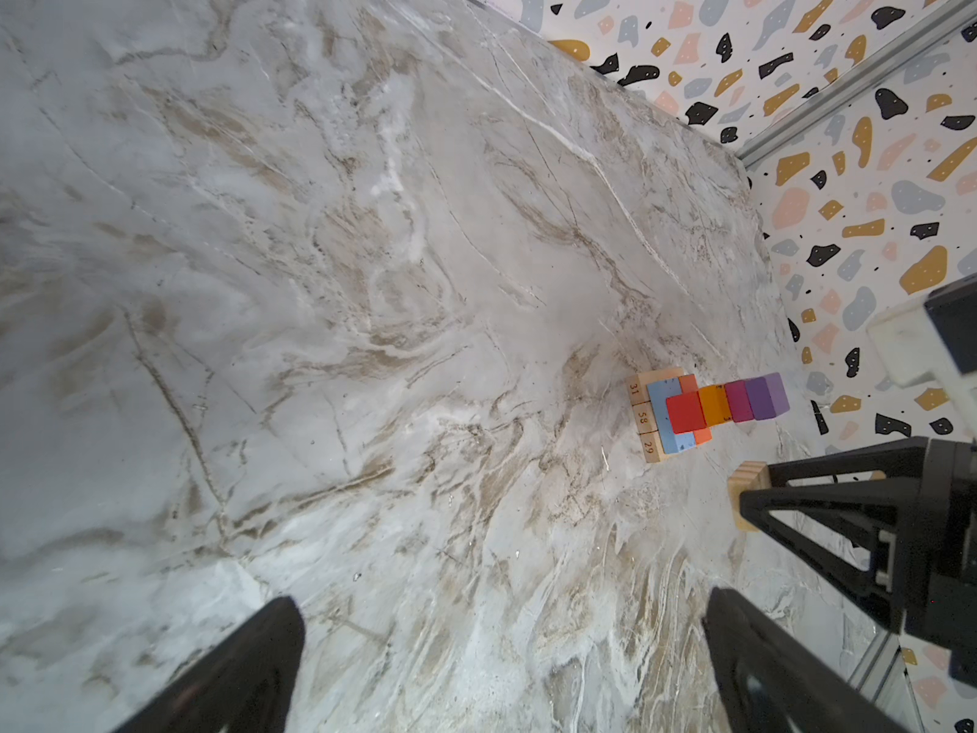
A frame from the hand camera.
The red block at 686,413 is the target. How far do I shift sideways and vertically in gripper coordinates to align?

15.1 cm right / 8.8 cm down

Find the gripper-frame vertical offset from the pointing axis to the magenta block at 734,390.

6.2 cm down

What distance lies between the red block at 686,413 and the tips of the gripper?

29.2 cm

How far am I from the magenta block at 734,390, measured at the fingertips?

29.5 cm

